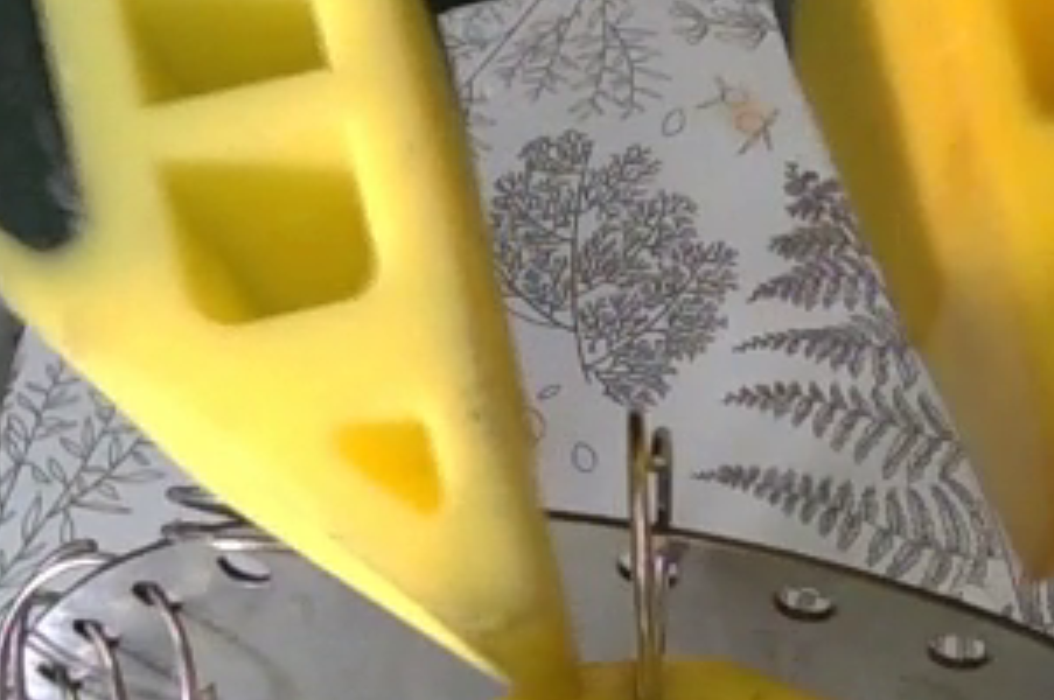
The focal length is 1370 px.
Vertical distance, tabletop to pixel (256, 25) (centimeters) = 17.0
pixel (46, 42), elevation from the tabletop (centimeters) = 17.2
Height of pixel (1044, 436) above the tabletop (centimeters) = 15.7
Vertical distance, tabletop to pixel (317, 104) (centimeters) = 17.0
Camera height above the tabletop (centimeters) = 22.3
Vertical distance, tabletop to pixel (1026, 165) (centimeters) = 16.8
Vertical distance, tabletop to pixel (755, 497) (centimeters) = 0.0
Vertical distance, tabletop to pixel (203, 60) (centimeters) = 16.8
